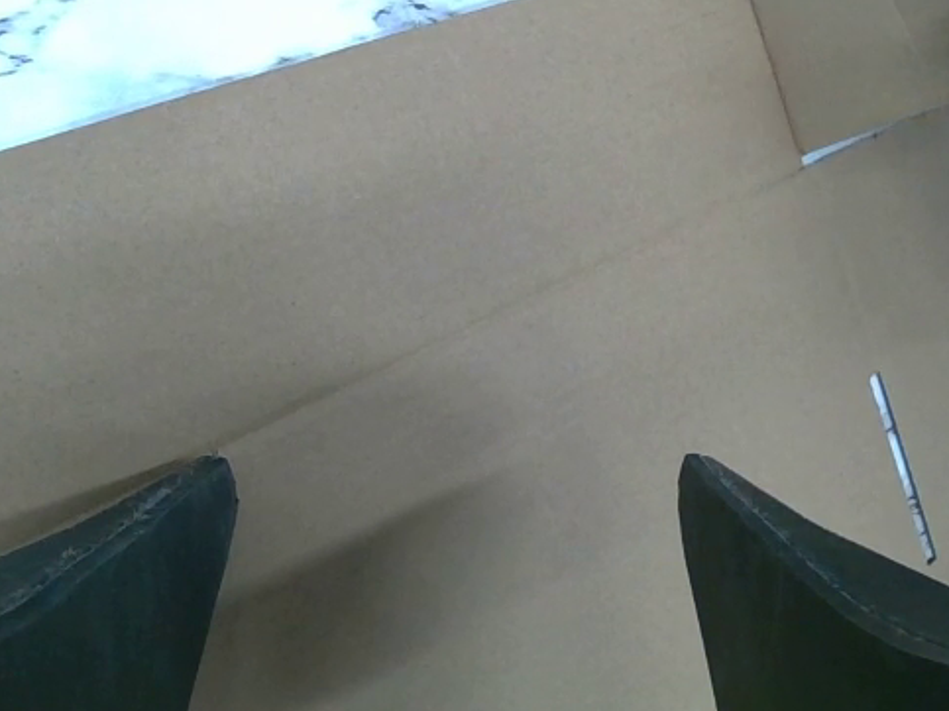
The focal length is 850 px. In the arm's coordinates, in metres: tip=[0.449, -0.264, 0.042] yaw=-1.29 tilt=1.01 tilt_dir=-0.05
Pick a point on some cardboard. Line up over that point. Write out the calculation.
Cardboard: at (537, 279)
Spot straight below the gripper: (399, 467)
Error right in the image ≈ 0.031 m
Error up in the image ≈ 0.040 m
Image right, in the arm's axes = (cos(yaw), sin(yaw)) = (cos(-1.29), sin(-1.29)) = (0.277, -0.961)
Image up, in the arm's axes = (-sin(yaw), cos(yaw)) = (0.961, 0.277)
Move = error right × image right + error up × image up = 0.031 × (0.277, -0.961) + 0.040 × (0.961, 0.277) = (0.047, -0.019) m
New position = tip + move = (0.449, -0.264) + (0.047, -0.019) = (0.496, -0.283) m
Distance to move = √(0.047² + (-0.019)²) = 0.051 m
Lined up to begin with (within 0.02 m)? 0.051 ≥ 0.02, so no
